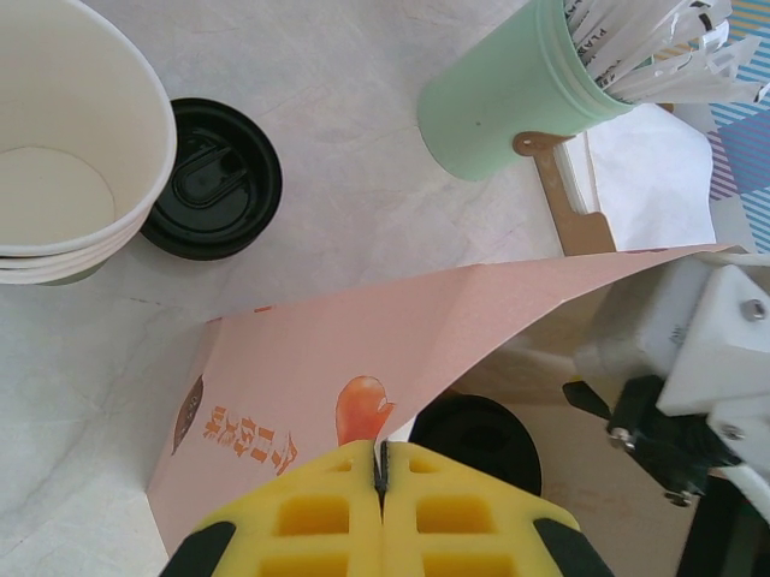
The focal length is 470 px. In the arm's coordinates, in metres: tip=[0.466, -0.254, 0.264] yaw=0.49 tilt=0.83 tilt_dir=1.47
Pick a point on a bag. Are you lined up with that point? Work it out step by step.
Bag: pixel (362, 349)
Going straight down, the gripper lands at: (291, 444)
Error right in the picture: about 0.014 m
Error up in the picture: about 0.026 m
Picture right, in the arm's axes = (cos(yaw), sin(yaw)) = (cos(0.49), sin(0.49)) = (0.882, 0.471)
Picture up, in the arm's axes = (-sin(yaw), cos(yaw)) = (-0.471, 0.882)
Move = error right * picture right + error up * picture up = 0.014 * (0.882, 0.471) + 0.026 * (-0.471, 0.882) = (0.000, 0.030) m
Goal = tip + move = (0.466, -0.254) + (0.000, 0.030) = (0.466, -0.224) m
Distance to move = sqrt(0.000^2 + 0.030^2) = 0.030 m
Lined up (within 0.02 m)? 0.030 >= 0.02, so no
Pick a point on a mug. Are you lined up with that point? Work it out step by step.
Mug: pixel (499, 101)
Going straight down, the gripper lands at: (291, 444)
Error right in the picture: about 0.195 m
Error up in the picture: about 0.227 m
Picture right, in the arm's axes = (cos(yaw), sin(yaw)) = (cos(0.49), sin(0.49)) = (0.882, 0.471)
Picture up, in the arm's axes = (-sin(yaw), cos(yaw)) = (-0.471, 0.882)
Move = error right * picture right + error up * picture up = 0.195 * (0.882, 0.471) + 0.227 * (-0.471, 0.882) = (0.065, 0.292) m
Goal = tip + move = (0.466, -0.254) + (0.065, 0.292) = (0.531, 0.038) m
Distance to move = sqrt(0.065^2 + 0.292^2) = 0.299 m
Lined up (within 0.02 m)? 0.299 >= 0.02, so no
